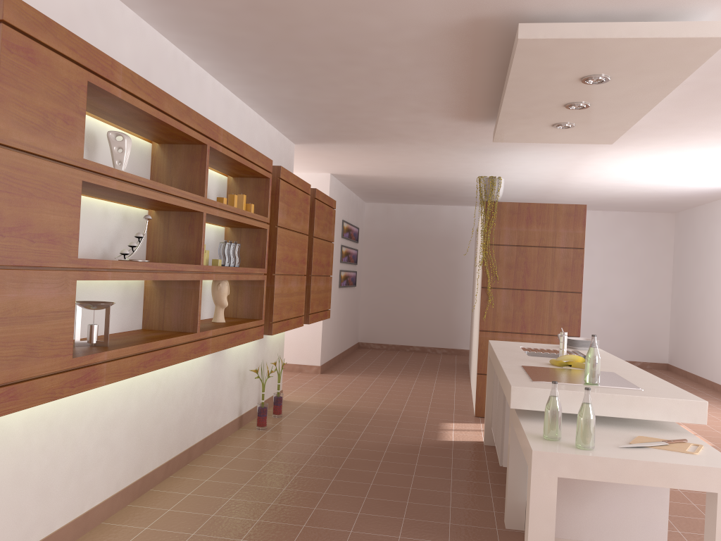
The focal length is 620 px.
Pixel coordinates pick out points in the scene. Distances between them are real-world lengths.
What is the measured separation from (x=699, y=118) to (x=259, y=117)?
3.28 meters

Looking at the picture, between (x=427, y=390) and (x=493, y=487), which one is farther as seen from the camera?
(x=427, y=390)

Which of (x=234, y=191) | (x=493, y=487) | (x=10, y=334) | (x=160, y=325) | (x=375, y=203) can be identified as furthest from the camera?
(x=375, y=203)

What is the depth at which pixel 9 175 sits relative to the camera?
1781 millimetres

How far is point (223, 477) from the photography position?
12.3ft

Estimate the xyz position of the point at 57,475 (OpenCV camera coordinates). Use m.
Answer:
(-1.29, 0.88, 2.67)

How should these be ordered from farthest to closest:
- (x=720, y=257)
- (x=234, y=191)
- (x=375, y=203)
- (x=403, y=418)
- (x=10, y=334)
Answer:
(x=375, y=203) > (x=720, y=257) > (x=403, y=418) > (x=234, y=191) > (x=10, y=334)

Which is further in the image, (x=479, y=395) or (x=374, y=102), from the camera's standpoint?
(x=479, y=395)

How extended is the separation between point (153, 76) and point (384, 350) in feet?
25.5

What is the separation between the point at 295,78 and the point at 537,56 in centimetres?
163

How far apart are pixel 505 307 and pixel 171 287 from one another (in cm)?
347

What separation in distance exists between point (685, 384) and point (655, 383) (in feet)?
20.5

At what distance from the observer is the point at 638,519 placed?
8.85 feet

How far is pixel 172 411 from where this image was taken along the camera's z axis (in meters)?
3.73

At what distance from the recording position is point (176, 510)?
3215mm

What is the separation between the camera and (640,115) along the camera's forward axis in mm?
3942

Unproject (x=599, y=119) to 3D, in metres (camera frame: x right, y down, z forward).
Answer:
(1.57, -0.99, 4.09)

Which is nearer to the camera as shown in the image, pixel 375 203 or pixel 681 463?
pixel 681 463

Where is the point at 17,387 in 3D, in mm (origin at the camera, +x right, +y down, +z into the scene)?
(-1020, 346, 1856)

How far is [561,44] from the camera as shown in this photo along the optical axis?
2853mm

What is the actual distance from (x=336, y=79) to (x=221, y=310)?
1631mm

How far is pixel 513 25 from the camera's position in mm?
3008

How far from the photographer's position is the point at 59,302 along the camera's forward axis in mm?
2034
